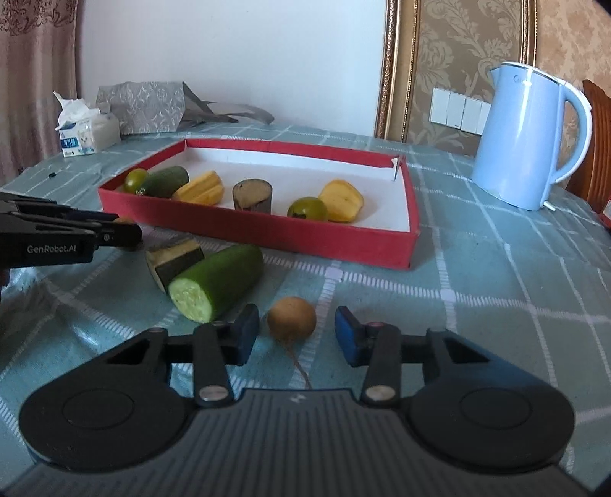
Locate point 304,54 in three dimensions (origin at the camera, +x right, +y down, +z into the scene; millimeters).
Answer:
(21, -520, 671)

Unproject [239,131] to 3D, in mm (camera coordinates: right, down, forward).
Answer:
(-124, -239, 575)

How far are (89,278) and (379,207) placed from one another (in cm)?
28.5

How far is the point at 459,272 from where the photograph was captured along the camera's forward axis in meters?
0.218

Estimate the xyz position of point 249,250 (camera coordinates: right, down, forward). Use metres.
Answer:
(-0.032, 0.006, 0.188)

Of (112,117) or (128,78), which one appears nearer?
(112,117)

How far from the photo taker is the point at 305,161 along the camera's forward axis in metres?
0.370

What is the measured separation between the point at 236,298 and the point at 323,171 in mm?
243

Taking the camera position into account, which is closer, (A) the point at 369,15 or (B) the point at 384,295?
(B) the point at 384,295

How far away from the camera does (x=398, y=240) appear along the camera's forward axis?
19.8cm

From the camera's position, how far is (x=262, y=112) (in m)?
0.619

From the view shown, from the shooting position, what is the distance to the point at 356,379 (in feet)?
0.456

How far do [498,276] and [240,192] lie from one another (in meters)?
0.247

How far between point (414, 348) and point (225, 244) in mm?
182

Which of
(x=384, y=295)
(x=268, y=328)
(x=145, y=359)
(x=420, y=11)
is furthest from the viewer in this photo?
(x=420, y=11)

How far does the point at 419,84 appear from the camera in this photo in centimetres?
56.7

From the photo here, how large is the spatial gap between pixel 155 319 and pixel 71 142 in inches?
22.95

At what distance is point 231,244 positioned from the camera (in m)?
0.234

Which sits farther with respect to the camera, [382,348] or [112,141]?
[112,141]

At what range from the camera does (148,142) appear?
51.9cm

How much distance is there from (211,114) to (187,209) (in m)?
0.528

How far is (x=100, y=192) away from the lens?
0.243 m

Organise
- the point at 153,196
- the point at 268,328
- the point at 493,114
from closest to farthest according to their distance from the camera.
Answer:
the point at 268,328
the point at 153,196
the point at 493,114
